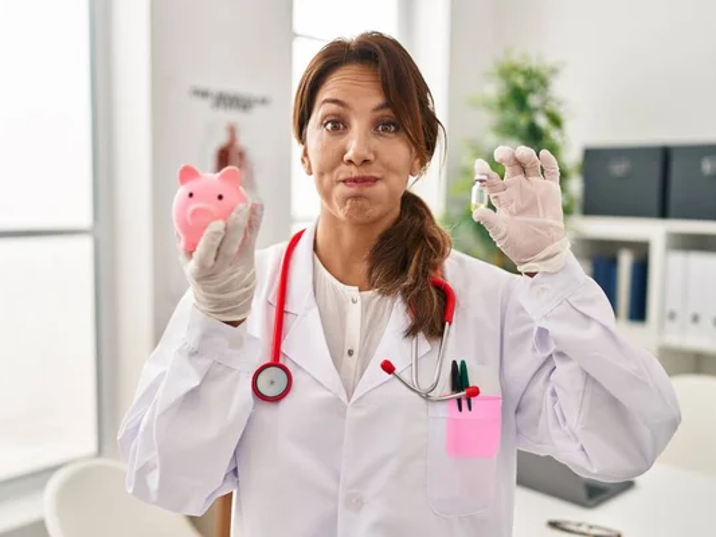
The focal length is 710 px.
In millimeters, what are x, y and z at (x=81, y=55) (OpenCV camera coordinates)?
(-842, -648, 2148)

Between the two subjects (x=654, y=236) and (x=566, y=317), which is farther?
(x=654, y=236)

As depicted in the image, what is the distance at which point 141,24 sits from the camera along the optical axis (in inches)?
81.4

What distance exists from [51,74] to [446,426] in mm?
1630

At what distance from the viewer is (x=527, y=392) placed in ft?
3.88

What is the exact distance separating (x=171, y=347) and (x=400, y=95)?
1.84ft

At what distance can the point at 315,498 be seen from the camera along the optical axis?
1.12 metres

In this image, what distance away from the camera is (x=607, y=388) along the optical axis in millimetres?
1034

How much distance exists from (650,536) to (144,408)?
47.5 inches

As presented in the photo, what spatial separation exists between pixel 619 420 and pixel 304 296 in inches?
21.4

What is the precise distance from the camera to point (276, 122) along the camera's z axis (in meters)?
2.48

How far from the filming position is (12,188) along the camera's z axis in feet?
6.59

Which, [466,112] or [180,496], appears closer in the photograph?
[180,496]

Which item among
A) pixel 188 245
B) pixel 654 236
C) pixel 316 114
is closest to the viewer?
pixel 188 245

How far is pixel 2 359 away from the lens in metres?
2.01

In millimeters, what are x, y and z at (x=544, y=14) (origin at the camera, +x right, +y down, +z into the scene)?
(915, -1248, 3511)

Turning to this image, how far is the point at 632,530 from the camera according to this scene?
168 centimetres

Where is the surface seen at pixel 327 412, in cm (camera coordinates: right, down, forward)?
(-5, 23, 113)

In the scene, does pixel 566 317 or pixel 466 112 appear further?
pixel 466 112

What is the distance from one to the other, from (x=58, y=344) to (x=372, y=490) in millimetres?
1402

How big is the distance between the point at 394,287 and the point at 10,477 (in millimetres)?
1439

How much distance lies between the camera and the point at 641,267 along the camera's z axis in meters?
2.96

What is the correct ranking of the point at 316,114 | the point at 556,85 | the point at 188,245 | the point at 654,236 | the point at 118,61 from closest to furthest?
the point at 188,245, the point at 316,114, the point at 118,61, the point at 654,236, the point at 556,85
